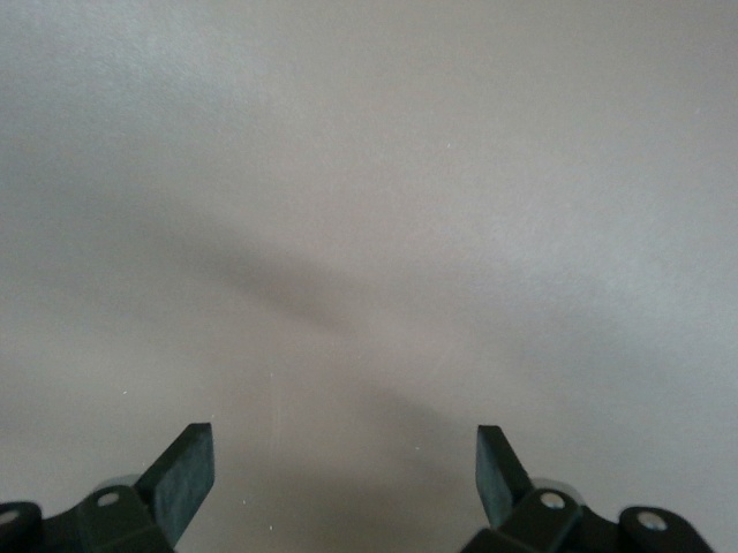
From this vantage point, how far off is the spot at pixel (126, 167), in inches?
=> 9.3
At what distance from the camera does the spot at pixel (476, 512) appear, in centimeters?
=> 29.3
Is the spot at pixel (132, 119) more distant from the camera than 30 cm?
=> No
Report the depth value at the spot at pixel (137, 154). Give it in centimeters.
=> 23.5
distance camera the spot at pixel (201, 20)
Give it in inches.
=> 8.8
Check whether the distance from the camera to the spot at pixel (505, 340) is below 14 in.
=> Yes
